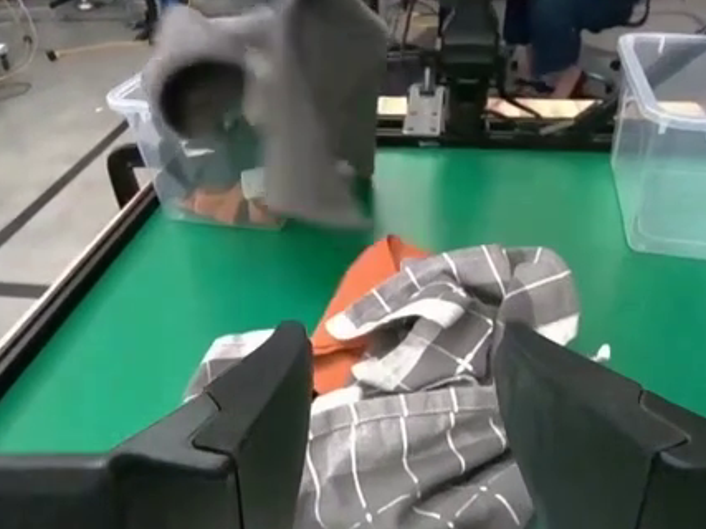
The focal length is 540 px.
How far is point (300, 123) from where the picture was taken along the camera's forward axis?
443 millimetres

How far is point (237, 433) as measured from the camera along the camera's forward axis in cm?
6.2

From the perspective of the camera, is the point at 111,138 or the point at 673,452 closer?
the point at 673,452

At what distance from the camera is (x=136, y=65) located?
3.947 metres

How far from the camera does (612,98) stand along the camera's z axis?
71.3cm

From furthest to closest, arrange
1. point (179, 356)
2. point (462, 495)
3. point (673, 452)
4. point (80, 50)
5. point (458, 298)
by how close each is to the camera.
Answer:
point (80, 50)
point (179, 356)
point (458, 298)
point (462, 495)
point (673, 452)

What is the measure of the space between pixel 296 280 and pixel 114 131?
9.567 feet

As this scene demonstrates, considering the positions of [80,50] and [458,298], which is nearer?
[458,298]

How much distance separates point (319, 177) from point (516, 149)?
369mm

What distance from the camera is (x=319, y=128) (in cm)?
46.3

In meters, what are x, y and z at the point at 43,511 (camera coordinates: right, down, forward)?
(-0.021, 0.017, 0.036)

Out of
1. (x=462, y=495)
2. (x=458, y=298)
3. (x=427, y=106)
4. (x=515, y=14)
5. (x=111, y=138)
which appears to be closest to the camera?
(x=462, y=495)

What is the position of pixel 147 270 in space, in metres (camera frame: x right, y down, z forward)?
(-0.212, 0.006, 0.552)

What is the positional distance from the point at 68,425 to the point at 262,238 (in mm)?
265

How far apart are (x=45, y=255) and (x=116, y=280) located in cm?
181.1

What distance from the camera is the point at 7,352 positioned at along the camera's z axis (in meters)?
0.447

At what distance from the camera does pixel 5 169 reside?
2704 mm

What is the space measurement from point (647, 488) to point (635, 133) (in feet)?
1.773

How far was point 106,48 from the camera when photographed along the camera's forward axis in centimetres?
425.7

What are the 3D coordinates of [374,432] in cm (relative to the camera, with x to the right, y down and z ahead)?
(1.1, 8.7, 27.9)

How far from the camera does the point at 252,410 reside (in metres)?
0.068

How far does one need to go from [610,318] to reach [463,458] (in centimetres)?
25.7

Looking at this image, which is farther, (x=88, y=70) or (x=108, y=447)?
(x=88, y=70)
